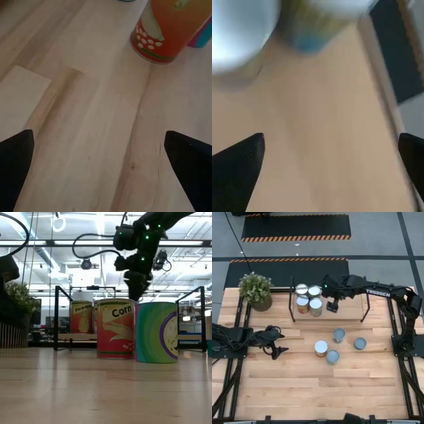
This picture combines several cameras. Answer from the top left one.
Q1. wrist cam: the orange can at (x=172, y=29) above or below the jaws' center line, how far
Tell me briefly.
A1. 0.064 m up in the tool frame.

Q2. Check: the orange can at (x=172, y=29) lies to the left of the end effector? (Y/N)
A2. N

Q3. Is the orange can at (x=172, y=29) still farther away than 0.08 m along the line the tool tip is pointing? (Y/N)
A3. Y

